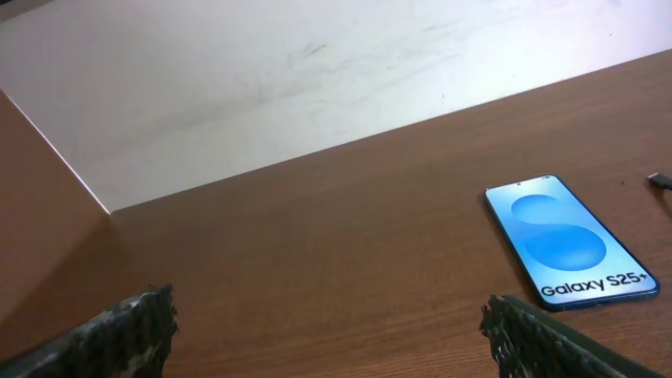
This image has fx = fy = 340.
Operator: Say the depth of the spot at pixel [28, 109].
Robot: Around 0.607 meters.
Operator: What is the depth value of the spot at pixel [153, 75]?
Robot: 0.572 meters or so.
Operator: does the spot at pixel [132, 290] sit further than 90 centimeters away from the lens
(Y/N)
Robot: N
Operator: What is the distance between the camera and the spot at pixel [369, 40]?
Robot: It's roughly 0.538 meters from the lens.
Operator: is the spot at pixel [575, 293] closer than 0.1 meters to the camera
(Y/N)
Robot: N
